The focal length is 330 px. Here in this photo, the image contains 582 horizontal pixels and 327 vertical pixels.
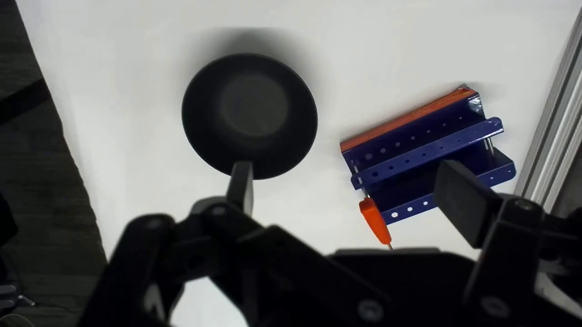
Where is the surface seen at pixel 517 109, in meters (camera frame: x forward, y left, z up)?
(0.465, -0.313, 0.078)

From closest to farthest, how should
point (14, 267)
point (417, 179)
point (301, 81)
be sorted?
point (301, 81)
point (417, 179)
point (14, 267)

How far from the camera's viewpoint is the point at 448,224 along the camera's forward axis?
1.812ft

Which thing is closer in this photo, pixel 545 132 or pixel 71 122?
pixel 545 132

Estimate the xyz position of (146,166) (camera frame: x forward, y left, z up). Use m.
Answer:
(0.548, 0.241, -0.002)

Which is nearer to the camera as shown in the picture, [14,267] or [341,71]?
[341,71]

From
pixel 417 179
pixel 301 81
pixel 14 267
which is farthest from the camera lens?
pixel 14 267

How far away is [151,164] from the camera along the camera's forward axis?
546mm

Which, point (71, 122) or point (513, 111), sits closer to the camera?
point (513, 111)

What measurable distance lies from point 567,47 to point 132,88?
0.596 m

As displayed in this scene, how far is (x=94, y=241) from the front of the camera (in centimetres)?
177.4

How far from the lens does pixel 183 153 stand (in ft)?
1.747

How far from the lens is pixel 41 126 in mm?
1525

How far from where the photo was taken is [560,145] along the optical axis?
0.469 meters

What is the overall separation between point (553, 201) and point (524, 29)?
0.261m

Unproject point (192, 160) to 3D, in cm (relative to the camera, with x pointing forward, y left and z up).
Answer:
(53.6, 16.2, 0.7)

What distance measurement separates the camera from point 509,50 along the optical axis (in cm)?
43.6

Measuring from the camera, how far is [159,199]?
570 millimetres

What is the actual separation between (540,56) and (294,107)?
329 mm

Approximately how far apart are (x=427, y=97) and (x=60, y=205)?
1.868 meters

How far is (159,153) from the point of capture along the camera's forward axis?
53.7 centimetres

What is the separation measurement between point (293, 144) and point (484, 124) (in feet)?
0.809

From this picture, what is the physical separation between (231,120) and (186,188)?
150 mm
